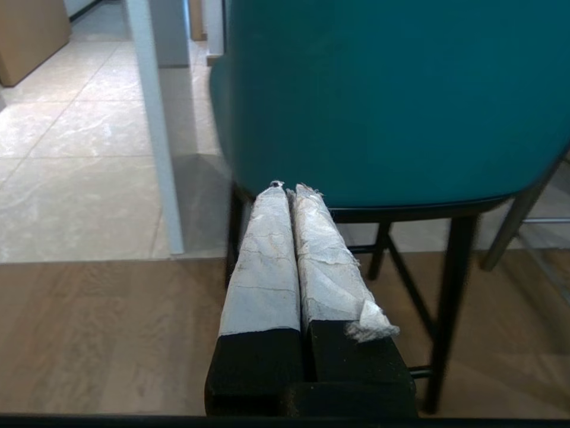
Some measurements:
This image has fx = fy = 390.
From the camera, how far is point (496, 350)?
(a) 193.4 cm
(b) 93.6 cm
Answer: (b)
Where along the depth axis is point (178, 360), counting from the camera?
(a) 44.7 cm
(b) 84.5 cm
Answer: (b)
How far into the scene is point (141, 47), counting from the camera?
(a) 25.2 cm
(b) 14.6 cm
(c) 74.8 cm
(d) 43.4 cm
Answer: (c)
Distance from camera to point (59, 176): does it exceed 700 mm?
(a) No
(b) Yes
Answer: (b)
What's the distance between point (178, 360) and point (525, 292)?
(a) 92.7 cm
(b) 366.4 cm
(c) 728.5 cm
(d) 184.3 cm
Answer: (a)
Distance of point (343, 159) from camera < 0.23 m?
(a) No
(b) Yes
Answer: (a)
